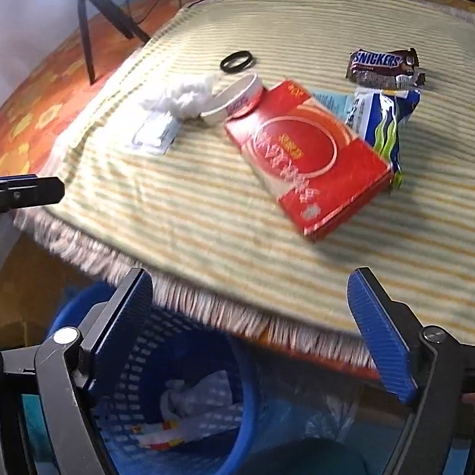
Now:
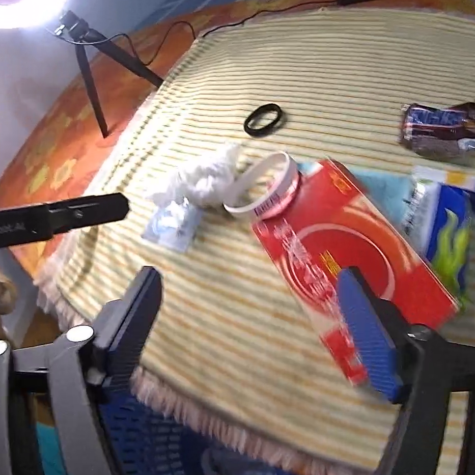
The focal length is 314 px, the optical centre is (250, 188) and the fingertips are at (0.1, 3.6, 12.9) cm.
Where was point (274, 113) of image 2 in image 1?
[245, 57]
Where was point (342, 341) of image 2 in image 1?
[296, 200]
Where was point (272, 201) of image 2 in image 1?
[241, 103]
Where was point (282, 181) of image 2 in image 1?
[250, 88]
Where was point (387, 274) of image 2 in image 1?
[332, 147]
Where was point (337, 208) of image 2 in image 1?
[293, 106]
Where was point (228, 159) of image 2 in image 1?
[206, 82]
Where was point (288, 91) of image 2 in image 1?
[258, 44]
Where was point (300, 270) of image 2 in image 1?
[261, 149]
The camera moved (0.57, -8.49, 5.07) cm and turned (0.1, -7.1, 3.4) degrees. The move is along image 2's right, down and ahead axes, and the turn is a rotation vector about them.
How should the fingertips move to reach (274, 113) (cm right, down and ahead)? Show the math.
In image 1: (245, 57)
Lens distortion: too large to triangulate
Depth ~ 31.5 cm
Right of the camera ~ 2.4 cm
Down from the camera ~ -7.7 cm
From the fingertips = (right, down, depth) - fingertips = (2.4, -7.7, 31.5) - (0.1, 3.6, 12.9) = (2.3, -11.3, 18.6) cm
Between the fingers? no
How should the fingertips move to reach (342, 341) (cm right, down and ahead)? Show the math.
In image 1: (296, 200)
Lens distortion: too large to triangulate
Depth ~ 16.3 cm
Right of the camera ~ 5.4 cm
Down from the camera ~ 9.0 cm
From the fingertips = (right, down, depth) - fingertips = (5.4, 9.0, 16.3) - (0.1, 3.6, 12.9) = (5.3, 5.4, 3.4) cm
Between the fingers? no
